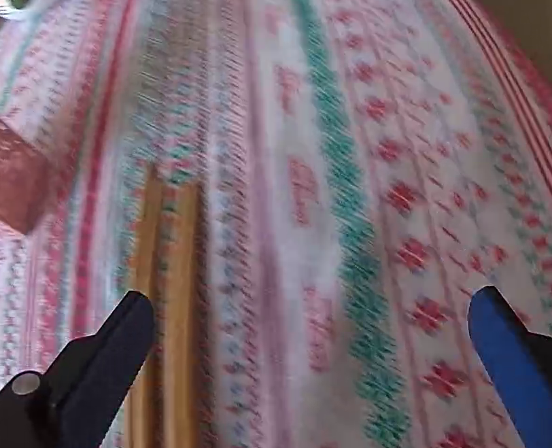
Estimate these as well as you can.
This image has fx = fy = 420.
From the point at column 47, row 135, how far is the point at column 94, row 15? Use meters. approx 0.147 m
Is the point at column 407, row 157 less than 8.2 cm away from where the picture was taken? no
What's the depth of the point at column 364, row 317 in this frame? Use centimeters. About 17.1 cm.
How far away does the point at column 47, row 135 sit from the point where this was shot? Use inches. Around 11.7 in.
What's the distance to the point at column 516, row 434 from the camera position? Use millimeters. Its depth is about 129 mm.
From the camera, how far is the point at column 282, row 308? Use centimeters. It's 18.5 cm away.
